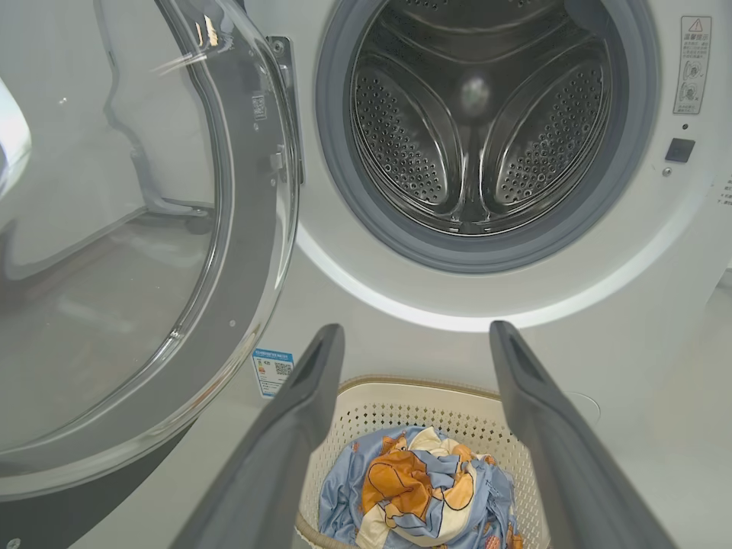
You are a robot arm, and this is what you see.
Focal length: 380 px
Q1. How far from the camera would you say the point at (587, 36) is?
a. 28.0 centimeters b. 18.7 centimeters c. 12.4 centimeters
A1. a. 28.0 centimeters

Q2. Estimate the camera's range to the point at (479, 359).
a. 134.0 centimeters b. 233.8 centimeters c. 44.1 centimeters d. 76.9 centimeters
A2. c. 44.1 centimeters

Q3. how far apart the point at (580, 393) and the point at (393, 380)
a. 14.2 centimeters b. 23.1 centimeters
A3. b. 23.1 centimeters

